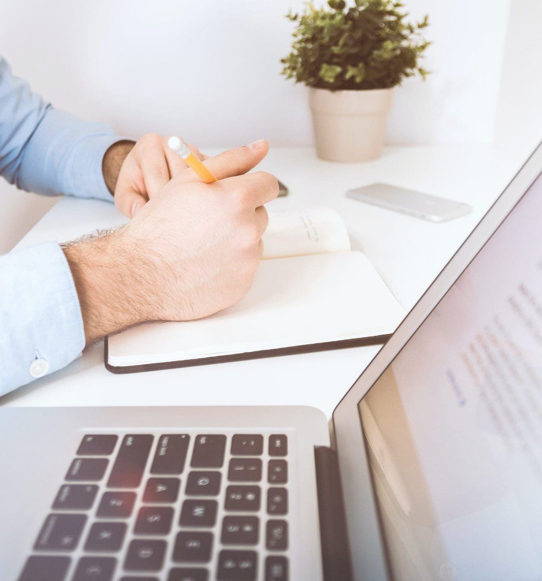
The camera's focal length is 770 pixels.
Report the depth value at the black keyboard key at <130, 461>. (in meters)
It's 0.417 metres away.
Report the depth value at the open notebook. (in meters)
It's 0.543 metres away.
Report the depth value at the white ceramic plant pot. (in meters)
It's 0.854 metres away.
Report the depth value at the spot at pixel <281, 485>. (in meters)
It's 0.408 metres away.
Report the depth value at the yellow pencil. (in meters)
It's 0.524 metres away.
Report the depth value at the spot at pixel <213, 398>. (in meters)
It's 0.474 metres away.
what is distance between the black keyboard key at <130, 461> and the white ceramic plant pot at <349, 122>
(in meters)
Somewhere around 0.543 metres.
